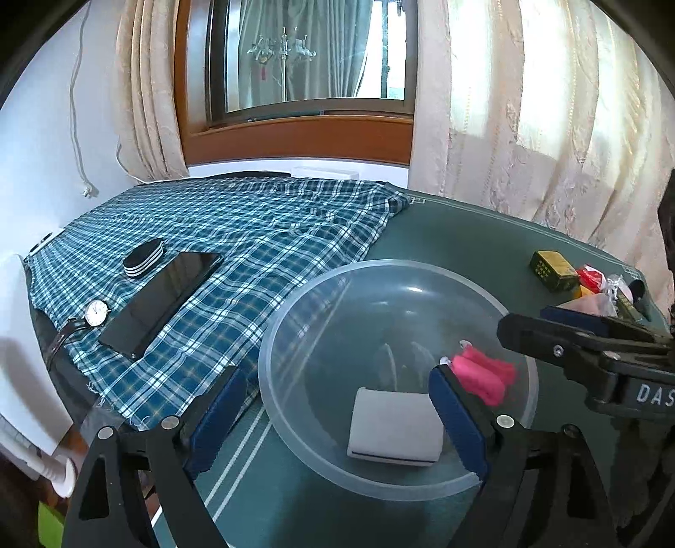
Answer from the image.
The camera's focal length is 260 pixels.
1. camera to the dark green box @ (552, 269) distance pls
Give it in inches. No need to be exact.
11 inches
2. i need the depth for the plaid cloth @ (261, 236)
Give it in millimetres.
297 millimetres
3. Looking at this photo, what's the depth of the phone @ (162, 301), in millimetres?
213 millimetres
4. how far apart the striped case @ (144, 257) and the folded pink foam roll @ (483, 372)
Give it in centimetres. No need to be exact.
38 centimetres
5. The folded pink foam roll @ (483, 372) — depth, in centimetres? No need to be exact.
17 centimetres
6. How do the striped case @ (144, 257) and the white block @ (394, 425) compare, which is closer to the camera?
The white block
